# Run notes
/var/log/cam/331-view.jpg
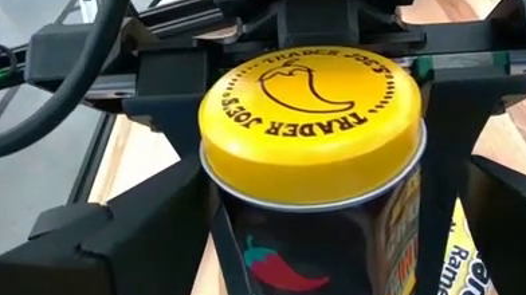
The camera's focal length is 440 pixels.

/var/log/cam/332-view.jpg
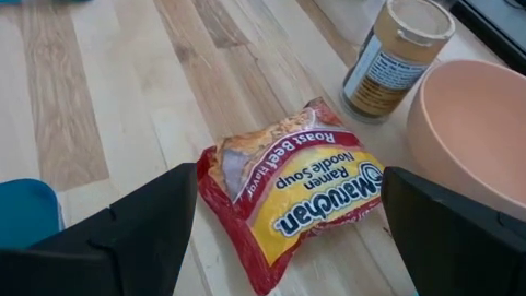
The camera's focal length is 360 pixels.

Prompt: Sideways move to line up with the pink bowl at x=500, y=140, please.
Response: Right: 22 cm

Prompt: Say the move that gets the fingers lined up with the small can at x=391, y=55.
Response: Right: 10 cm; up: 0 cm

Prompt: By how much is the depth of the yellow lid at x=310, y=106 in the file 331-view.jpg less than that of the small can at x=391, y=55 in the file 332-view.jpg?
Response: 20 cm

